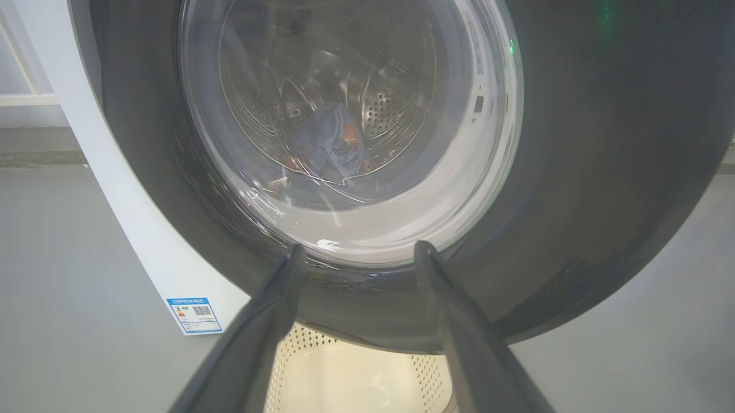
Question: I need to know which is nearer the camera, pixel (134, 69) or pixel (216, 163).
Answer: It looks like pixel (134, 69) is nearer.

Question: Give the 3D distance separating pixel (134, 69) and pixel (346, 384).
Answer: Roughly 54.9 cm in a straight line.

Question: What's the camera depth reading for pixel (649, 307)?
Answer: Close to 68.2 cm.

Question: What is the depth value of pixel (559, 345)?
Answer: I'd estimate 58.4 cm.

Question: How much more distant than pixel (225, 194) is pixel (375, 376)?
Answer: by 17.0 cm

